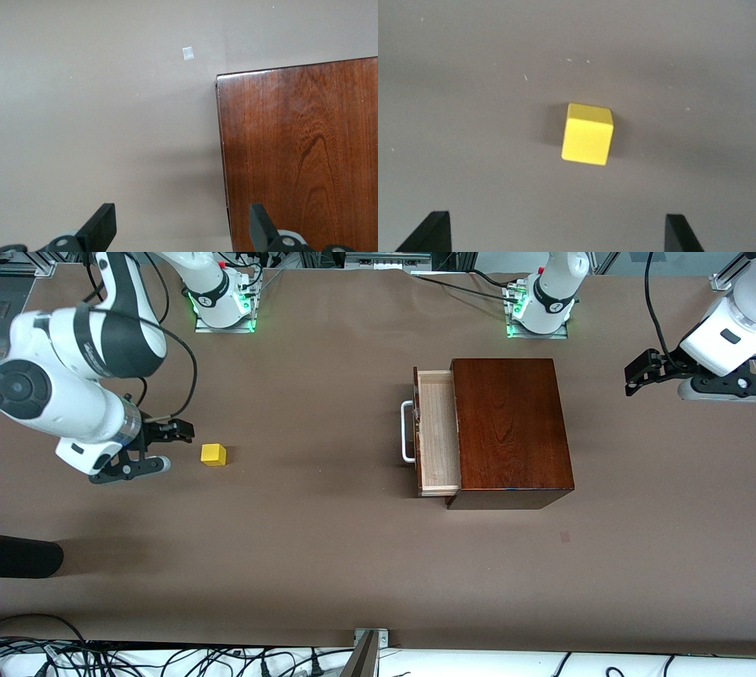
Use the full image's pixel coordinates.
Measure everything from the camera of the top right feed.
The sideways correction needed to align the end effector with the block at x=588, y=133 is 1.6 cm right.
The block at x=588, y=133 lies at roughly 39.3 cm from the camera.
